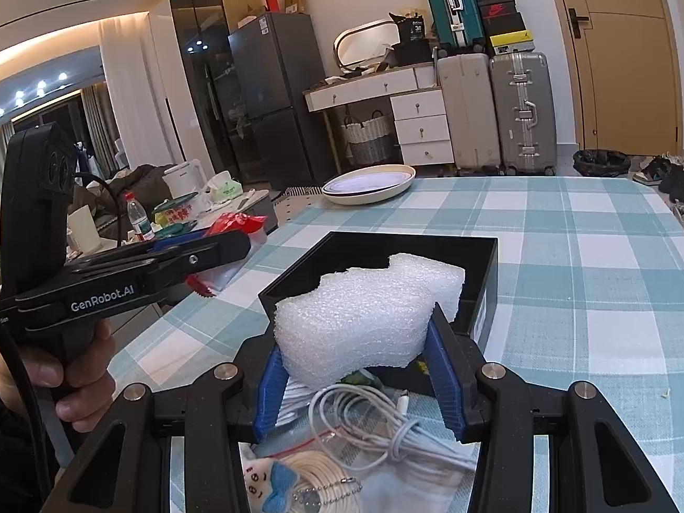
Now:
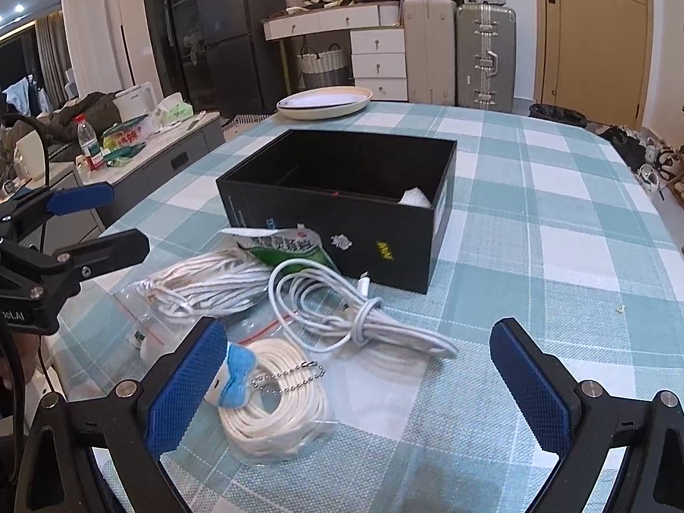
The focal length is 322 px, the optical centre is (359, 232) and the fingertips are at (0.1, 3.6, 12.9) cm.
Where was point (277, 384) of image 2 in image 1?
[317, 495]
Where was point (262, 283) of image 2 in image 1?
[306, 398]
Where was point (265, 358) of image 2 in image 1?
[308, 471]
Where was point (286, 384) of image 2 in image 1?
[326, 497]
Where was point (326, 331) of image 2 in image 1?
[366, 446]
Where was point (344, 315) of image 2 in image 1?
[385, 429]
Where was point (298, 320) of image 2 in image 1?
[340, 435]
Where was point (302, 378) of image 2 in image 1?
[341, 492]
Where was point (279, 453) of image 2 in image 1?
out of view
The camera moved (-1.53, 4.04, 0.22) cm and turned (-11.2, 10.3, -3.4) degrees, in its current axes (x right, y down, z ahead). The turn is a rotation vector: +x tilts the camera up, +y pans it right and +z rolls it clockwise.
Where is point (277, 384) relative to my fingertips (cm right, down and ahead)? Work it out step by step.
Same point in image 1: (317, 495)
Lens distortion: too large to triangulate
Depth by eye ≈ 16.0 cm
Right of the camera ≈ -4.5 cm
Down from the camera ≈ 8.4 cm
Offset = (right, down, depth) − fingertips = (-4.5, 8.4, 16.0) − (0.1, 3.6, 12.9) = (-4.6, 4.8, 3.1) cm
Between the fingers? no
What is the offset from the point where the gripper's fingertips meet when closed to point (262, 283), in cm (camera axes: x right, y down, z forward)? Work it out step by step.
Same point in image 1: (306, 398)
Lens distortion: too large to triangulate
Depth by eye ≈ 22.4 cm
Right of the camera ≈ -7.0 cm
Down from the camera ≈ 3.7 cm
Offset = (right, down, depth) − fingertips = (-7.0, 3.7, 22.4) − (0.1, 3.6, 12.9) = (-7.1, 0.1, 9.5) cm
Between the fingers? no
